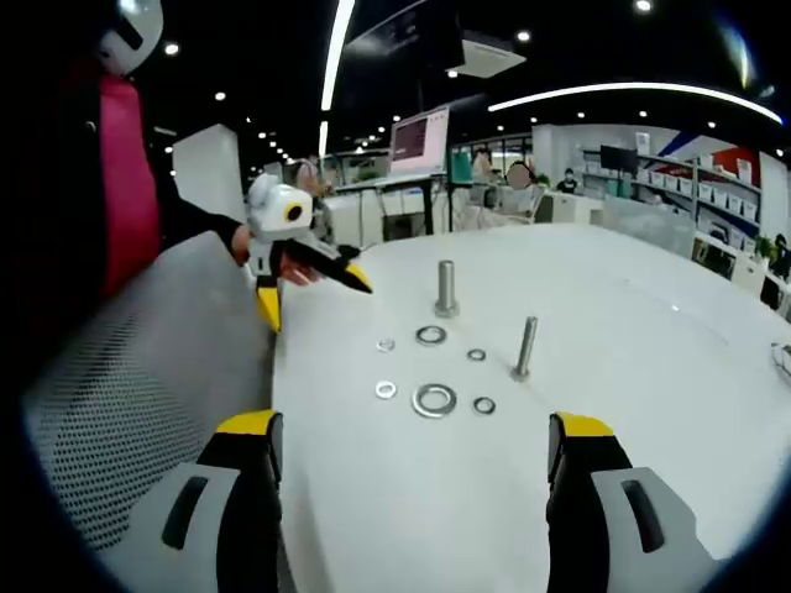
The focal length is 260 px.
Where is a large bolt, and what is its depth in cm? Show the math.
Location: (446, 308)
Opposite edges: (446, 261), (446, 318)
Size in pixels = 318 - 261 = 57 px
Actual size ≈ 6.8 cm
Depth = focal length · actual size / size in pixels = 260 · 6.8 / 57 = 31.0 cm
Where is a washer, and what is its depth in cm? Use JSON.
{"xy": [433, 388], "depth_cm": 21.5}
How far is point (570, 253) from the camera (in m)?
0.521
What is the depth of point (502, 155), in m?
4.210
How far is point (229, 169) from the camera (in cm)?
339.7
